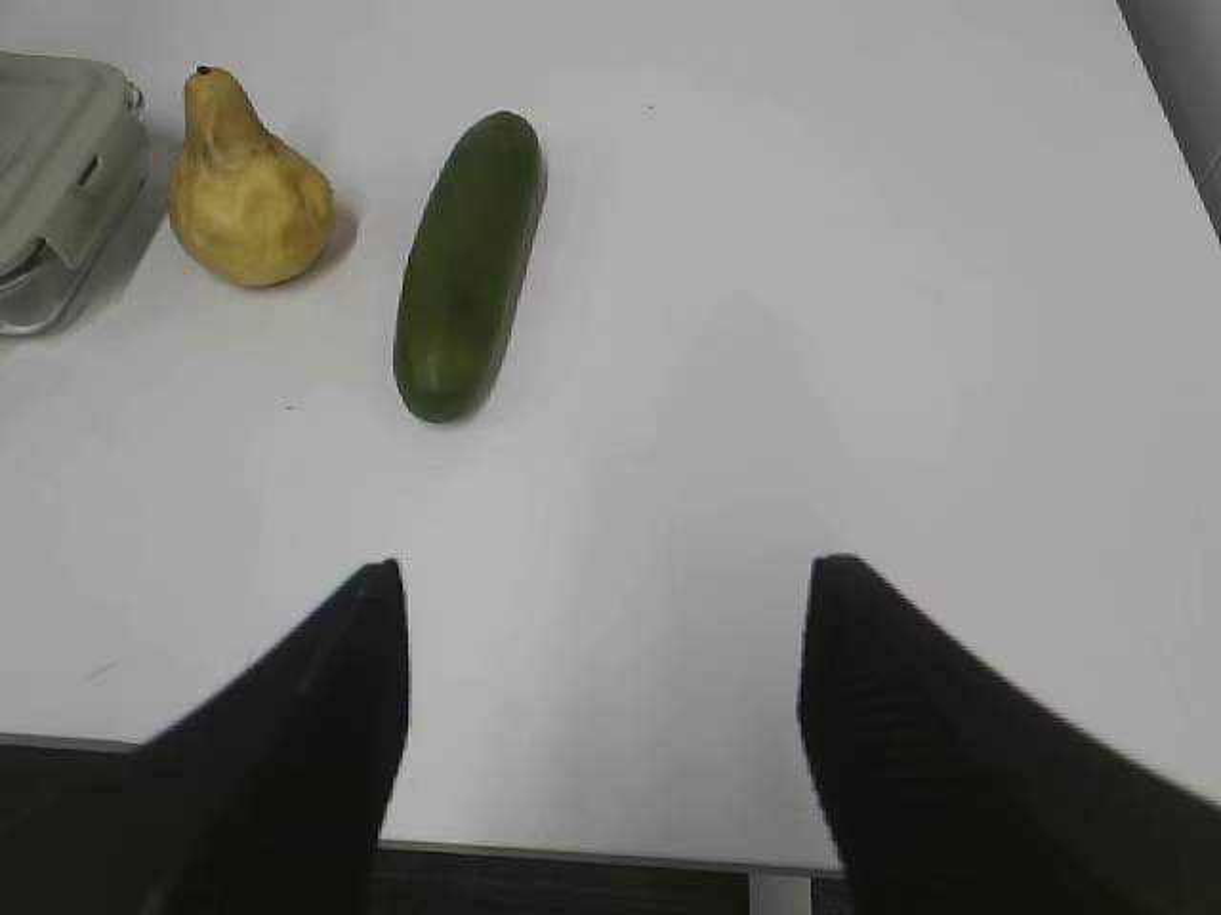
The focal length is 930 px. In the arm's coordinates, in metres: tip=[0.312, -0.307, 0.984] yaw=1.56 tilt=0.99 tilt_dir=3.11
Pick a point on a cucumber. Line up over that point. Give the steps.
Cucumber: at (464, 275)
Going straight down, the gripper lands at: (570, 867)
Gap right in the image ≈ -0.050 m
Gap up in the image ≈ 0.231 m
Image right, in the arm's axes = (cos(yaw), sin(yaw)) = (cos(1.56), sin(1.56)) = (0.011, 1.000)
Image up, in the arm's axes = (-sin(yaw), cos(yaw)) = (-1.000, 0.011)
Move = gap right * image right + gap up * image up = -0.050 * (0.011, 1.000) + 0.231 * (-1.000, 0.011) = (-0.232, -0.047) m
Target = tip + move = (0.312, -0.307) + (-0.232, -0.047) = (0.080, -0.354) m
Distance to move = sqrt((-0.232)^2 + (-0.047)^2) = 0.237 m
Lined up to begin with (within 0.02 m)? 0.237 >= 0.02, so no
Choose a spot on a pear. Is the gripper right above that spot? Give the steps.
Pear: at (252, 204)
Going straight down, the gripper lands at: (570, 867)
Gap right in the image ≈ -0.139 m
Gap up in the image ≈ 0.254 m
Image right, in the arm's axes = (cos(yaw), sin(yaw)) = (cos(1.56), sin(1.56)) = (0.011, 1.000)
Image up, in the arm's axes = (-sin(yaw), cos(yaw)) = (-1.000, 0.011)
Move = gap right * image right + gap up * image up = -0.139 * (0.011, 1.000) + 0.254 * (-1.000, 0.011) = (-0.256, -0.136) m
Target = tip + move = (0.312, -0.307) + (-0.256, -0.136) = (0.056, -0.443) m
Distance to move = sqrt((-0.256)^2 + (-0.136)^2) = 0.290 m
Lined up (within 0.02 m)? 0.290 >= 0.02, so no
